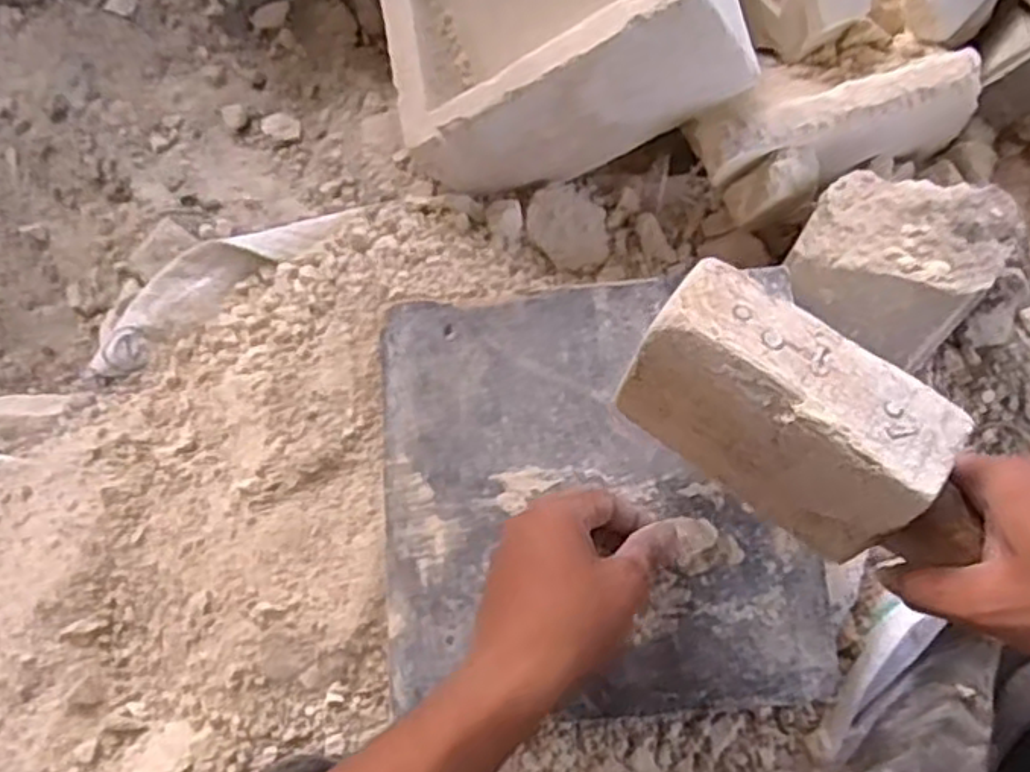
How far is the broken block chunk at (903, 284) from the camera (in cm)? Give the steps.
Endpoints: (991, 185), (877, 356)
Real size ~ 12.4 cm
Size in the image = sqrt((991 - 877)**2 + (356 - 185)**2) = 206 px
Focal length ~ 880 px
Distance = focal length * real size / size in the image = 880 * 12.4 / 206 = 53.0 cm
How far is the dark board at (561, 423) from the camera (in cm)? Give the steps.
Endpoints: (384, 610), (841, 610)
Real size ~ 26.0 cm
Size in the image = 841 - 384 = 457 px
Distance = focal length * real size / size in the image = 880 * 26.0 / 457 = 50.1 cm
